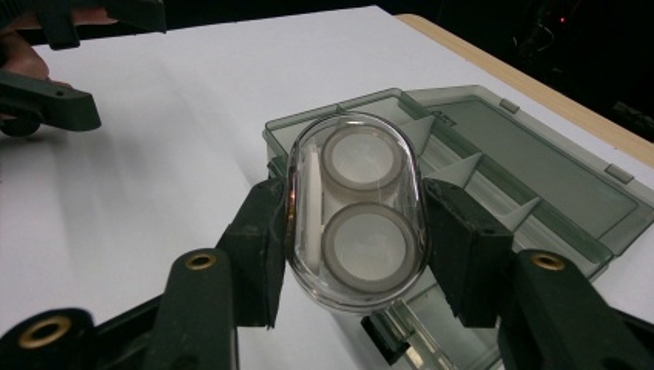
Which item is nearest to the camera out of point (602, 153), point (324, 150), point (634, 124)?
point (324, 150)

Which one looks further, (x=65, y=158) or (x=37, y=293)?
(x=65, y=158)

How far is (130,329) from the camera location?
62mm

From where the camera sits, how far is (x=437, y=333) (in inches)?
7.48

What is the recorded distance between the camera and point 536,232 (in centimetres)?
23.1

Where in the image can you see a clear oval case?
[355, 208]

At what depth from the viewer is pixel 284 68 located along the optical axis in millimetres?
387

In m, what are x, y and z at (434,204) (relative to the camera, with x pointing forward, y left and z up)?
(0.087, -0.028, -0.005)

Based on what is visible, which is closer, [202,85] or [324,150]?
[324,150]

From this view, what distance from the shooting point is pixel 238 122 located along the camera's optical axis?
310 millimetres

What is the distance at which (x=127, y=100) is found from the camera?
12.48 inches

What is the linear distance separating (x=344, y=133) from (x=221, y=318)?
0.056 meters

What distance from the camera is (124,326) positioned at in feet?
0.201

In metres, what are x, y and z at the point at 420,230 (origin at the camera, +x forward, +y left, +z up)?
(0.082, -0.023, -0.011)

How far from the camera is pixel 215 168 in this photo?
266 millimetres

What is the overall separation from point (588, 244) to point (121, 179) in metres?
0.318

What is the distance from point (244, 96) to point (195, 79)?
0.061 metres

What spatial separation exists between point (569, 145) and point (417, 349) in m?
0.278
